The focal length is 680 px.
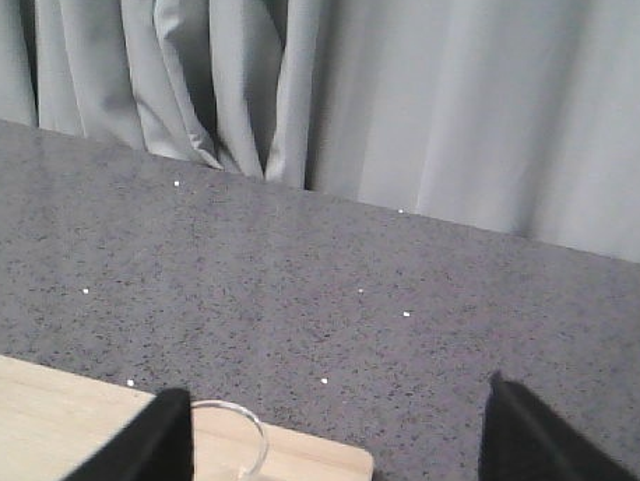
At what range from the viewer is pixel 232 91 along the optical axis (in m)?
0.634

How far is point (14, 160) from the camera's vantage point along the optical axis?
659mm

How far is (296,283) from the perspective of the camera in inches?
21.12

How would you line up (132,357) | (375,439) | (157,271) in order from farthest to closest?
(157,271)
(132,357)
(375,439)

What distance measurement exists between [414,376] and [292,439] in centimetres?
11.5

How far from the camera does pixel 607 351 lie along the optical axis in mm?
500

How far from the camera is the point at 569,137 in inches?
23.80

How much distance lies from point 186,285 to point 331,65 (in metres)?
0.253

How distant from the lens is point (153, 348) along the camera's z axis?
0.452 meters

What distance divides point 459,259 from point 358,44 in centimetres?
21.6

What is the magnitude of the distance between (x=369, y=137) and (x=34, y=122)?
35.4cm

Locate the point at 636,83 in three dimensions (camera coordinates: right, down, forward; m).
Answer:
(0.260, -0.129, 0.557)

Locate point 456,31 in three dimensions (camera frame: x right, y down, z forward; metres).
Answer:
(0.113, -0.174, 0.568)

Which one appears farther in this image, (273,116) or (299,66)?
(273,116)

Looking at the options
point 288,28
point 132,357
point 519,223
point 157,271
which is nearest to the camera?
point 132,357

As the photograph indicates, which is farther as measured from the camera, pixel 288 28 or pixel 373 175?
pixel 373 175

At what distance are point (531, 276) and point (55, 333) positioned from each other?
37.7cm

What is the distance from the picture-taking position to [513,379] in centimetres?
46.2

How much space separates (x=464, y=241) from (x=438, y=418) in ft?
0.776

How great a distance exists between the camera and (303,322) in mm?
493

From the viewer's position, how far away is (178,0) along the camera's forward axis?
0.596 metres

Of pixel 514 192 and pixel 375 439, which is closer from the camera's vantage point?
pixel 375 439

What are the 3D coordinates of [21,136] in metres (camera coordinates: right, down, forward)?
(-0.299, -0.104, 0.705)
